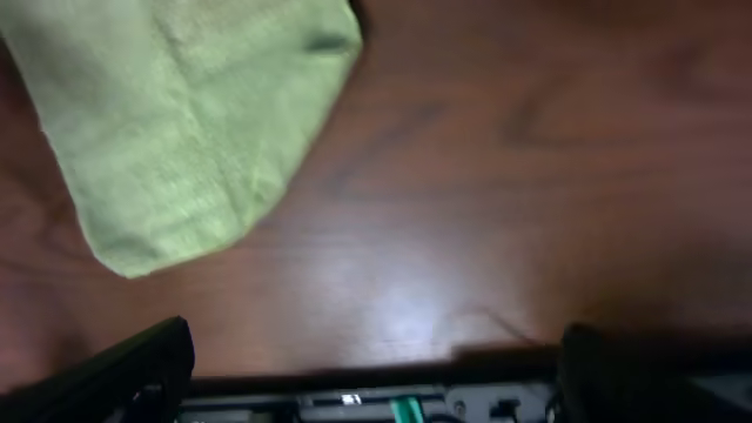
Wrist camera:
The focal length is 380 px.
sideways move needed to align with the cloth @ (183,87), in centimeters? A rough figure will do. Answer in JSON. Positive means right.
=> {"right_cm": -15}
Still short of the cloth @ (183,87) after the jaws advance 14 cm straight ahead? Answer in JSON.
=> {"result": true}
